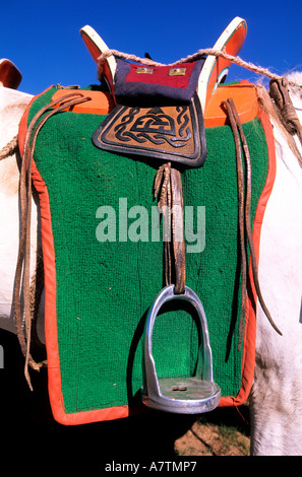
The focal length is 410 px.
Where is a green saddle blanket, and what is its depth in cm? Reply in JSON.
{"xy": [131, 267], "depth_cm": 73.1}
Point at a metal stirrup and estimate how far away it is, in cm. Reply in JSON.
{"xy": [180, 387], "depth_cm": 70.3}
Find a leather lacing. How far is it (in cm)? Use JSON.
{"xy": [25, 228], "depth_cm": 71.3}
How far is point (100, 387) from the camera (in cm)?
74.5
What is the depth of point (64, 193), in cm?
71.7
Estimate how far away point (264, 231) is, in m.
0.74
